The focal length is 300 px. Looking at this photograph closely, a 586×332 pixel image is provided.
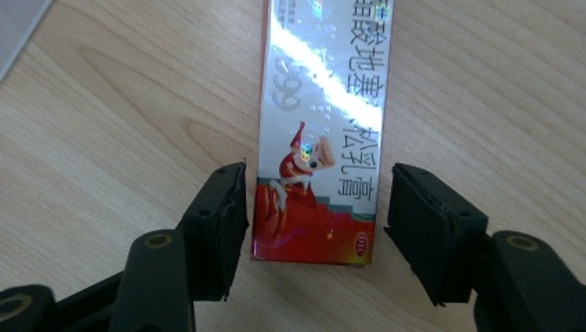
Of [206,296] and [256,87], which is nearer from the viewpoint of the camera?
[206,296]

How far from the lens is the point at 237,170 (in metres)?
0.090

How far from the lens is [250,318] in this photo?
12.6cm

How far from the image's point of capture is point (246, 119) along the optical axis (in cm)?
12.0

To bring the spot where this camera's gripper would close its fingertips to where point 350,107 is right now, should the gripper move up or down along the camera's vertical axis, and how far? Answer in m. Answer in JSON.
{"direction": "up", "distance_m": 0.029}

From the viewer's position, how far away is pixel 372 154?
0.089m

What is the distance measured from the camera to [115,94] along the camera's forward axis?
0.391 ft

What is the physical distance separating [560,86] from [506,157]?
35 mm

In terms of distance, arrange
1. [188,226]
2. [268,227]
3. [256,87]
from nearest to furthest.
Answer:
[188,226]
[268,227]
[256,87]

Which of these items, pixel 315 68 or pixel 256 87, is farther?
pixel 256 87

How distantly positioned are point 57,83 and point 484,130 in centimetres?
17.3

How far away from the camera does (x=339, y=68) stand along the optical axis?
104 millimetres

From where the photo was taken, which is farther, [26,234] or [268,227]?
[26,234]

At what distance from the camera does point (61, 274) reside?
123 mm

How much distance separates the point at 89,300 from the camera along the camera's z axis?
2.41 inches

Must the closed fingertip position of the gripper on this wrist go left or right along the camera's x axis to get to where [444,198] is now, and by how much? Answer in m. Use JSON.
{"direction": "right", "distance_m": 0.029}

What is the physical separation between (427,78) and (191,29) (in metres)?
0.096

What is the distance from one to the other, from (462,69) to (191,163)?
0.380ft

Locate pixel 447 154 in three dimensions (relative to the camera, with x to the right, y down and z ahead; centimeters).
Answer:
(6.4, -0.5, 12.3)

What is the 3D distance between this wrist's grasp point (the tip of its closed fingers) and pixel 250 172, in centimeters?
2.8

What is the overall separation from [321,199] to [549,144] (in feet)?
0.328

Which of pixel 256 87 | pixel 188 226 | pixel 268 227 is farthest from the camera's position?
pixel 256 87

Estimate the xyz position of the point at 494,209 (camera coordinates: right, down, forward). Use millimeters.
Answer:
(85, 18, 125)

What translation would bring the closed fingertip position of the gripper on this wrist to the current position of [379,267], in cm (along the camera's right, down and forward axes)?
(2.8, 3.4, 1.3)

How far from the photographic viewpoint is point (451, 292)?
0.239 feet

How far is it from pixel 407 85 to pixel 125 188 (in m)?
0.122

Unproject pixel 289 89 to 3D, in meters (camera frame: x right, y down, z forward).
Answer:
(-0.001, -0.023, 0.088)
